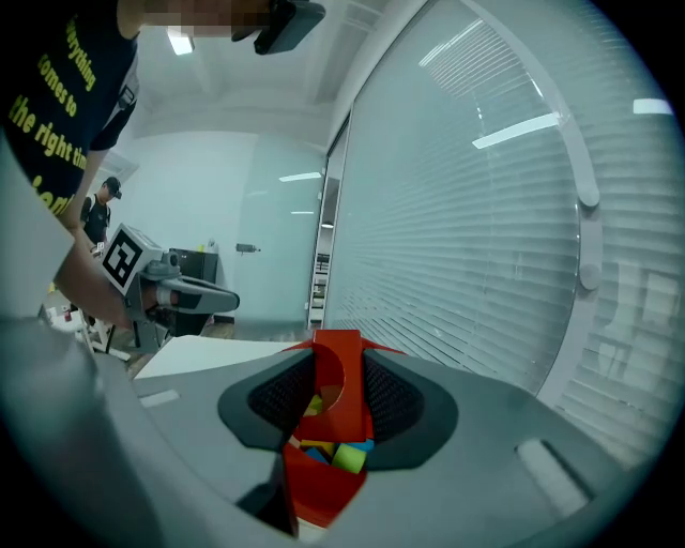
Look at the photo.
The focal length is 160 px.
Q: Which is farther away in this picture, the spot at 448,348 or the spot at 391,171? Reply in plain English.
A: Between the spot at 448,348 and the spot at 391,171, the more distant from the lens is the spot at 391,171.
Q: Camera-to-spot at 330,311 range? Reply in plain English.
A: The camera sees the spot at 330,311 at a depth of 103.6 cm.
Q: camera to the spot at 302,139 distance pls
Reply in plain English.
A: Looking through the camera, the spot at 302,139 is about 160.5 cm away.
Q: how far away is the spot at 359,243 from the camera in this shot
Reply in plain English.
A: The distance from the camera to the spot at 359,243 is 72.7 cm.
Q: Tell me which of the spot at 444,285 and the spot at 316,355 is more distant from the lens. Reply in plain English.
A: Comparing how far the spot at 444,285 and the spot at 316,355 are from the camera, the farther is the spot at 444,285.
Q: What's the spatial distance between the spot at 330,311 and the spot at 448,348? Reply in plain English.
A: The distance from the spot at 330,311 to the spot at 448,348 is 82.3 cm.
